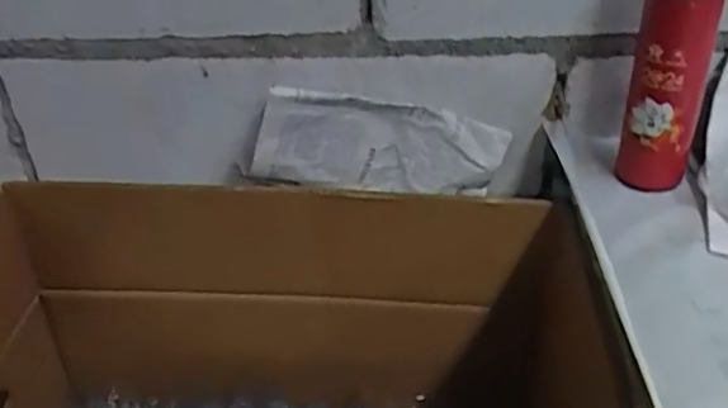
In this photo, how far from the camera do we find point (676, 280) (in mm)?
608

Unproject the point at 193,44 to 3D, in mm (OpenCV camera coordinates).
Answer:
(-183, -170, 759)

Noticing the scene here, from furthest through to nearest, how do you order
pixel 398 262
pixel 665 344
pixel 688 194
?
pixel 398 262
pixel 688 194
pixel 665 344

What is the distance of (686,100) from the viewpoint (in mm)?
673

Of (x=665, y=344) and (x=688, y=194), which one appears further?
(x=688, y=194)

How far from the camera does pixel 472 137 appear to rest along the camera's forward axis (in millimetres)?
808

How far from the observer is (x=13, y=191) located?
738 millimetres

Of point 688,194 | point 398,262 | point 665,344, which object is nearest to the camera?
point 665,344

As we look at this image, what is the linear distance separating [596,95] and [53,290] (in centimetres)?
66.7

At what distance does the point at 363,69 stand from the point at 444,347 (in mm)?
365

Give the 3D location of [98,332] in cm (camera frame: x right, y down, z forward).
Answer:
(-32.4, 15.7, 86.2)

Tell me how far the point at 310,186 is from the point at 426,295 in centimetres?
19.3

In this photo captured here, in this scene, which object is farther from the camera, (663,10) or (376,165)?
(376,165)

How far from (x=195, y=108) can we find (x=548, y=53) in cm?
40.2

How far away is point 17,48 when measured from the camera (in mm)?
741

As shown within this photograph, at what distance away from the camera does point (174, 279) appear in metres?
0.820

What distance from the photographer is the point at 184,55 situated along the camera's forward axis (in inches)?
30.25

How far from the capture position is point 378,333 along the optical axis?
870 mm

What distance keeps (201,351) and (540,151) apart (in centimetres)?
48.3

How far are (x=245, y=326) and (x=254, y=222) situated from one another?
0.169m

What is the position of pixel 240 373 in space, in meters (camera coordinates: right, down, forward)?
(-0.157, 0.214, 0.897)

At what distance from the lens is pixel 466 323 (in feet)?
2.847

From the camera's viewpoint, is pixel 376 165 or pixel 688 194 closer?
pixel 688 194
